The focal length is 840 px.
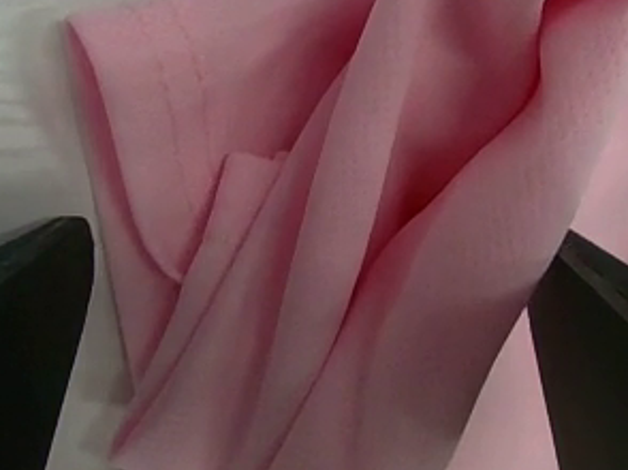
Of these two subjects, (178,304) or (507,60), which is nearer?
(507,60)

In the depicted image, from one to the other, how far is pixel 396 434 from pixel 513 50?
0.211 feet

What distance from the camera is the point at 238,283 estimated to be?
0.151 meters

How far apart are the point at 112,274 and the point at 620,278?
3.55 inches

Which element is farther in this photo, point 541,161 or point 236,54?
point 236,54

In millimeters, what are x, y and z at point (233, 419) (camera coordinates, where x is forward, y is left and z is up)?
(138, 13, -29)

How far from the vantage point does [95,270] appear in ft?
0.515

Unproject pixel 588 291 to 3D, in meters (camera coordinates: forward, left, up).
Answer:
(0.111, -0.036, -0.007)

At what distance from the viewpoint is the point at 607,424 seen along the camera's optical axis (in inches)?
4.14

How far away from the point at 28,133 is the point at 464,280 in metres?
0.076

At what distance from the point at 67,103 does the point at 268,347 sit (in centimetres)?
5.5

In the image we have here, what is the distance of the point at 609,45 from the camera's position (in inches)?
5.01

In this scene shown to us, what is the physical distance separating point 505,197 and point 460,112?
0.020 metres

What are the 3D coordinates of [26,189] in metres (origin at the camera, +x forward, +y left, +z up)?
(0.143, 0.049, 0.008)

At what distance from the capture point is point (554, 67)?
12.9 cm

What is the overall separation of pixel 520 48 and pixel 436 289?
4.1 centimetres

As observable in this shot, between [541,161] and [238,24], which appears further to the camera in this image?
[238,24]

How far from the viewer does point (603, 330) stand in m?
0.105

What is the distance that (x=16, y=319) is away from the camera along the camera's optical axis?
12.0 cm

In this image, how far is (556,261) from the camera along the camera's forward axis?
12.7cm

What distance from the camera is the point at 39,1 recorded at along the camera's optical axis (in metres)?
0.138
